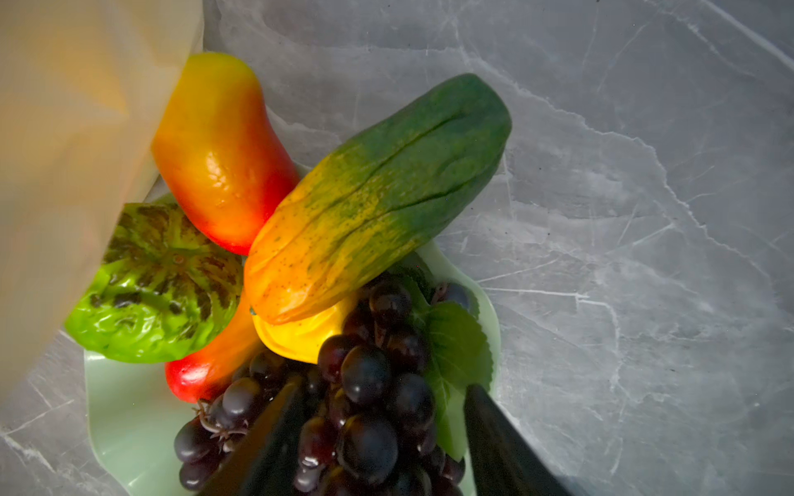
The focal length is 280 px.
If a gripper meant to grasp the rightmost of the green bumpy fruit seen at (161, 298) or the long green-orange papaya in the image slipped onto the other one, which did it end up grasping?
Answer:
The green bumpy fruit.
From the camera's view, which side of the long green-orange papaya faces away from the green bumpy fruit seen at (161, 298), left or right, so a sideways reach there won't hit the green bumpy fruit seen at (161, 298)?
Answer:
Right.
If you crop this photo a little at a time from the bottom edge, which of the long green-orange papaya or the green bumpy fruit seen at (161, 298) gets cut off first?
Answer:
The green bumpy fruit.
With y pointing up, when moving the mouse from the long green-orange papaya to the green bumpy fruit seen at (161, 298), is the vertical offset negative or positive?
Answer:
Negative.
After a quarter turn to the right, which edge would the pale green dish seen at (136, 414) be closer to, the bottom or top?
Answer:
Top.
